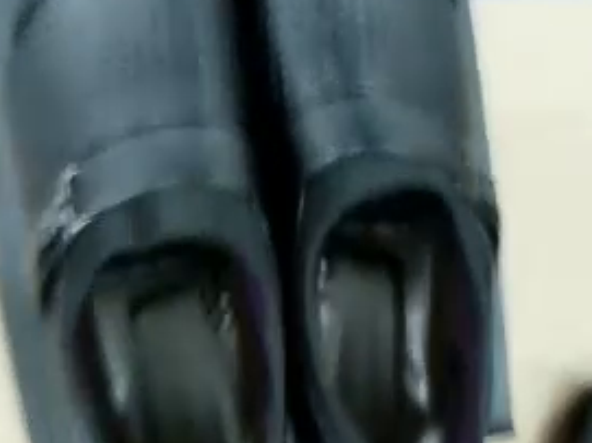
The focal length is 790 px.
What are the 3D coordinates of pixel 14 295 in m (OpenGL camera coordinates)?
(-0.111, -0.028, -0.298)

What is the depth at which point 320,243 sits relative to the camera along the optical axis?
0.228m

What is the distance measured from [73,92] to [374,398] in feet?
0.447

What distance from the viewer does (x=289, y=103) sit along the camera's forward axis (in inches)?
9.84

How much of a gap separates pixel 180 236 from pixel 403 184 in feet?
0.214

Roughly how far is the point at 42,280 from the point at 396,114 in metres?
0.120

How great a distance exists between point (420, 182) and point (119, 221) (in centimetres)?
8.6

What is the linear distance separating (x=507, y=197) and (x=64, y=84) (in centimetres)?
26.9

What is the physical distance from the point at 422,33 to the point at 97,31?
0.348 ft

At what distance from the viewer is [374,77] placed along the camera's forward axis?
0.246 m

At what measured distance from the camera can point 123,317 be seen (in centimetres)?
23.4

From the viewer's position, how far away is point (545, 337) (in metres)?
0.415

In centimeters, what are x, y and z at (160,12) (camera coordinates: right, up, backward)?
(-4.3, 6.7, -24.4)

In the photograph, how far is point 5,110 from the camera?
11.60 inches

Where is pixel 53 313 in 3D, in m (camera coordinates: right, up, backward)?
(-0.075, -0.028, -0.236)

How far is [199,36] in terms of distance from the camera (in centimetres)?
24.6

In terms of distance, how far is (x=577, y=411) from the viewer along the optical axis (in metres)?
0.386

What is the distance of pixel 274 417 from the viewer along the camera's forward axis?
0.788 feet
